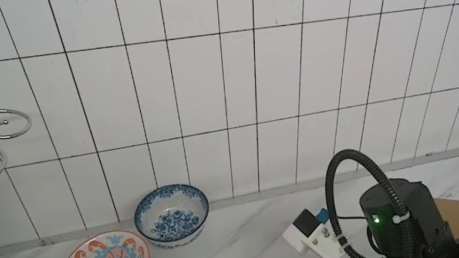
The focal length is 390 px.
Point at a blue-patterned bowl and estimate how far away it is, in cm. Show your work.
Position in the image: (173, 209)
Opposite edges: (148, 239), (198, 189)
Apparent size = √((198 - 148)² + (239 - 189)²) = 71 px
Real size ≈ 12.1 cm
Distance from the camera = focal length · real size / apparent size = 390 · 12.1 / 71 = 66.5 cm
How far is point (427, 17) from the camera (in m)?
0.65
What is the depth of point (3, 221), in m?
0.63
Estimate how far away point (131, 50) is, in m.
0.55
